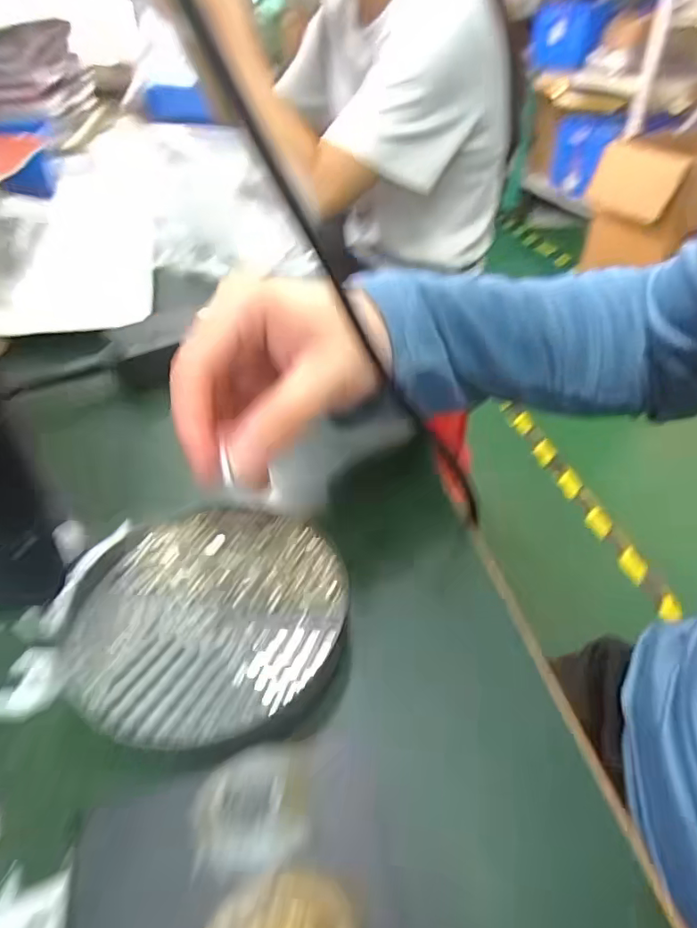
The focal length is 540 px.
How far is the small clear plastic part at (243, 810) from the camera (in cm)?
17.2
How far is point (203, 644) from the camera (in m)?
0.23
